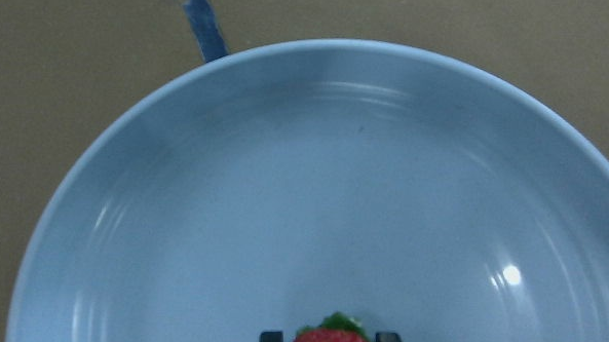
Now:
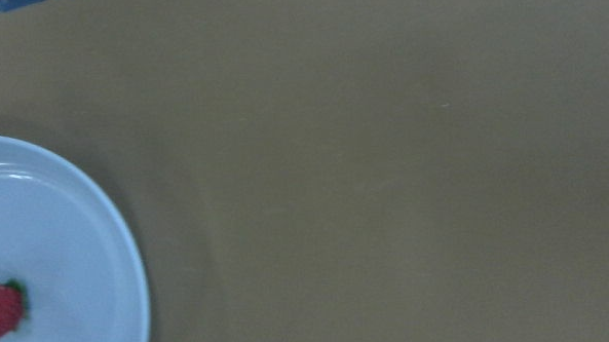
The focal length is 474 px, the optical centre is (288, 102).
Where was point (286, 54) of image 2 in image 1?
out of view
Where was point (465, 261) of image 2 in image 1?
out of view
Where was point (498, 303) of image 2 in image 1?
out of view
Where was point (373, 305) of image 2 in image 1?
out of view
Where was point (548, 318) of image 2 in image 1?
out of view
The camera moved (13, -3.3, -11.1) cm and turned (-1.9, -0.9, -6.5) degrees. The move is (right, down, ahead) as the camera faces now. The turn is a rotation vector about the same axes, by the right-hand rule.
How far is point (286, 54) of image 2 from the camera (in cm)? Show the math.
In image 1: out of view, so can't triangulate
Depth by eye ≈ 26.2 cm
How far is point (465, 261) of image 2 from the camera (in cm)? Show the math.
In image 1: out of view, so can't triangulate
Depth by eye ≈ 24.7 cm
